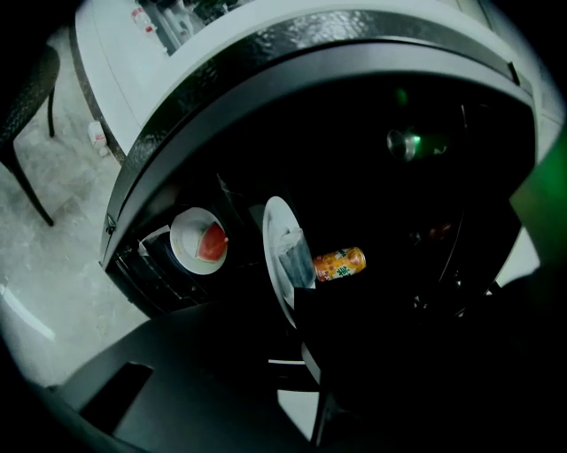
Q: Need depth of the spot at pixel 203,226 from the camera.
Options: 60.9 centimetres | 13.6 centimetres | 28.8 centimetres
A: 28.8 centimetres
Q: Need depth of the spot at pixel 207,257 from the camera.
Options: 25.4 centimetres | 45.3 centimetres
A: 25.4 centimetres
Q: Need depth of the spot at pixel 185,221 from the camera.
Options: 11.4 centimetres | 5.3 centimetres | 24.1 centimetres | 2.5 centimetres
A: 24.1 centimetres
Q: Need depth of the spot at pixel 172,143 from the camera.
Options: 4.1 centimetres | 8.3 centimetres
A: 4.1 centimetres
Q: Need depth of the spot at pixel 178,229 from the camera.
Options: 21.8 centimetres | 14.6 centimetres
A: 21.8 centimetres
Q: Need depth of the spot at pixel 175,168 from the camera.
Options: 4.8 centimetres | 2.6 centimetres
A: 4.8 centimetres
